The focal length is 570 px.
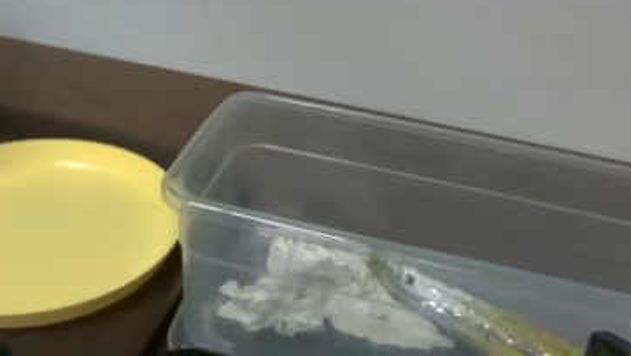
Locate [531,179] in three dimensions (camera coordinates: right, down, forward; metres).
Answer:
(0.129, 0.001, 0.347)

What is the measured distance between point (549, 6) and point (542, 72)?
6.4 centimetres

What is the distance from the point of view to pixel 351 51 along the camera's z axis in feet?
1.938

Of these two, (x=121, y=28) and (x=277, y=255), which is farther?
(x=121, y=28)

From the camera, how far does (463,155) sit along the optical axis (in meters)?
0.347

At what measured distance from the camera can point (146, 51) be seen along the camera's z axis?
634 mm

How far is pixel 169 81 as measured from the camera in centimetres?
60.8

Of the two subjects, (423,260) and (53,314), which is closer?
(423,260)

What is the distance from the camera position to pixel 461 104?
23.41 inches

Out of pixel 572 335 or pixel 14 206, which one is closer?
pixel 572 335

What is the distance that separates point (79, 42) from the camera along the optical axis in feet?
2.114

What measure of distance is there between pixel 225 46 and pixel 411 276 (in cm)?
43.2

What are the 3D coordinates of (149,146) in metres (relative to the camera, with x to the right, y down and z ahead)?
(-0.138, -0.026, 0.466)

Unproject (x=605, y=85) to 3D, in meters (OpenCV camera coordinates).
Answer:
(0.279, -0.090, 0.559)

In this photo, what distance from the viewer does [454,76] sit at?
22.95 inches

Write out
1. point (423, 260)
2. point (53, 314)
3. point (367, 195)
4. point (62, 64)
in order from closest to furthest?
point (423, 260)
point (53, 314)
point (367, 195)
point (62, 64)

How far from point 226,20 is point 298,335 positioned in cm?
41.1

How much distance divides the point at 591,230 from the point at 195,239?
0.799 ft

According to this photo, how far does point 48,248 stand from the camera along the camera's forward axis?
0.347 metres

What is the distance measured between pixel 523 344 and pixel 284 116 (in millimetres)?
180

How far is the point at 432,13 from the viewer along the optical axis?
557mm

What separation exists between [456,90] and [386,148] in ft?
0.875

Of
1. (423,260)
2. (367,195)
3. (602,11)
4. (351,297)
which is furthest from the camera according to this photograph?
(602,11)
